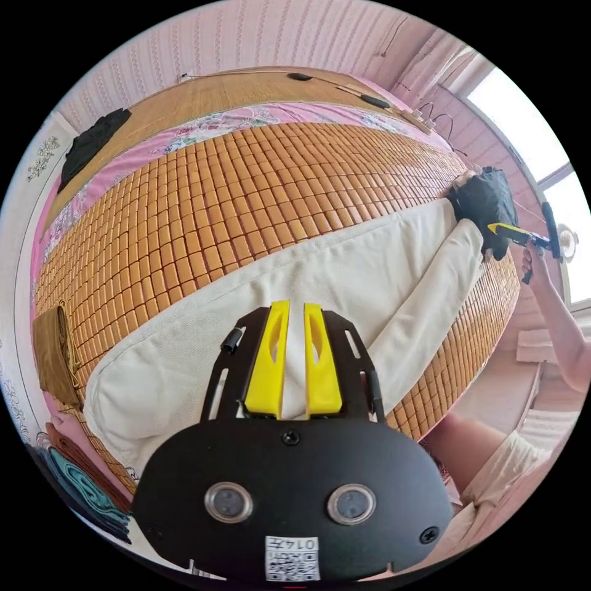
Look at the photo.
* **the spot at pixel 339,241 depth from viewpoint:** 0.273 m
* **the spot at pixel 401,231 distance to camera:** 0.297 m
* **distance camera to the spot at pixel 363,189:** 0.304 m
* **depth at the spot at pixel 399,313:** 0.278 m
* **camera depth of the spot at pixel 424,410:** 0.259 m
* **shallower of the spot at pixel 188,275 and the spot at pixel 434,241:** the spot at pixel 188,275
